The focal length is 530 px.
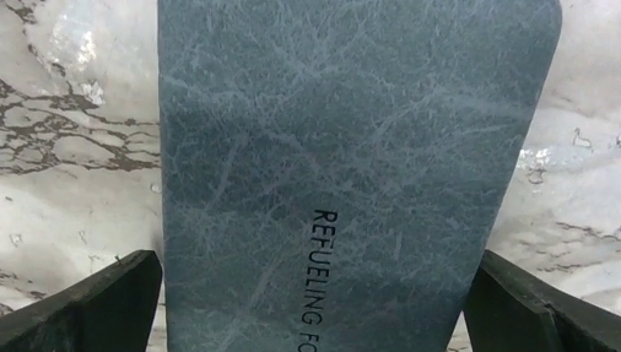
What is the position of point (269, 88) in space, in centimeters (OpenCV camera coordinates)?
(-0.7, -1.5, 9.0)

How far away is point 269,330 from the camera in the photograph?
0.12 metres

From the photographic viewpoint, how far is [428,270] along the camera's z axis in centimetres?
10.7

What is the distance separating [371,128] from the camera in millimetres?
92

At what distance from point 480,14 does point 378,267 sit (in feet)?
0.17

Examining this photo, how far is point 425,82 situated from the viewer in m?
0.09

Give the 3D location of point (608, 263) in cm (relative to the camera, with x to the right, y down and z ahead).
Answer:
(8.4, 2.5, 14.6)

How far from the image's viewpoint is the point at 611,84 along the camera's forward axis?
0.395 feet

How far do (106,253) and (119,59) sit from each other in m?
0.06

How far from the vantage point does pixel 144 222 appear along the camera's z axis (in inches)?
5.94

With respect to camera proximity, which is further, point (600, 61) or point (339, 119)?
point (600, 61)

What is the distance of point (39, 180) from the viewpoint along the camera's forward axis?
5.77 inches

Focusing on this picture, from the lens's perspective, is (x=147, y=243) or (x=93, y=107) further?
(x=147, y=243)

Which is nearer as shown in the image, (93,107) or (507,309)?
(507,309)

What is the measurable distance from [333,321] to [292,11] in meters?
0.07

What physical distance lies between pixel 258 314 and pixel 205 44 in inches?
2.36

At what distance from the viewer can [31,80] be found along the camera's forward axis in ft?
0.43

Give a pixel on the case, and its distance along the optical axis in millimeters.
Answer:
(350, 142), 94 millimeters
